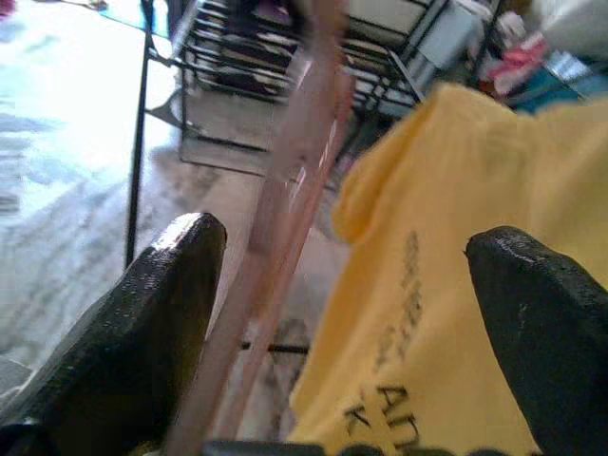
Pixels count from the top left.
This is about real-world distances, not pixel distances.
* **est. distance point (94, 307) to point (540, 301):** 8 centimeters
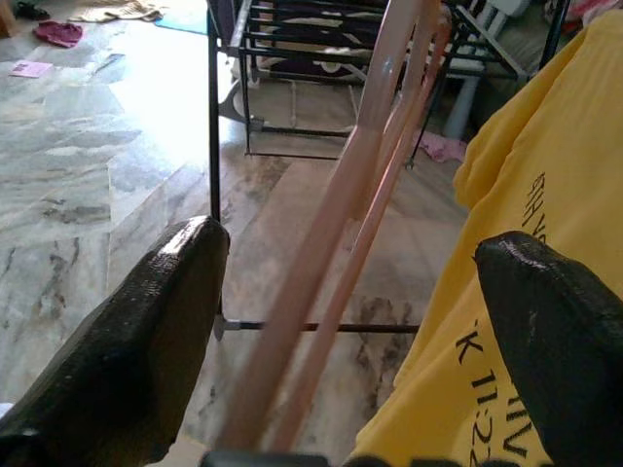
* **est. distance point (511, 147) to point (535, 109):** 4 centimeters
